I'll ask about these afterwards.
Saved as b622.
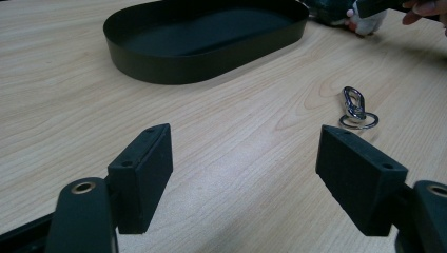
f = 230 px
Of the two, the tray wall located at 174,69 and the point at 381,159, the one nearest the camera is the point at 381,159.
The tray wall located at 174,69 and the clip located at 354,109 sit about 17 cm from each other.
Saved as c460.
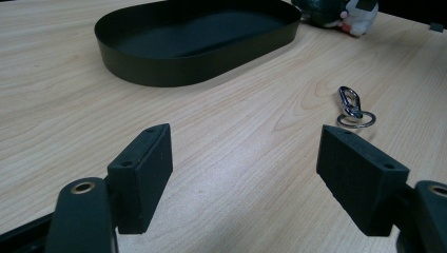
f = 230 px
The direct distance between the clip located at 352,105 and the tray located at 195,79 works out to 15 cm.
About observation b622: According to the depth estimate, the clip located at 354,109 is 21 cm from the camera.
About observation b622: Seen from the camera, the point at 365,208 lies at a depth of 7 cm.
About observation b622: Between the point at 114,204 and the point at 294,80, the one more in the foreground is the point at 114,204.
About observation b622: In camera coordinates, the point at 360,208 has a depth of 7 cm.
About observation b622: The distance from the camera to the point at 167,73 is 22 cm.
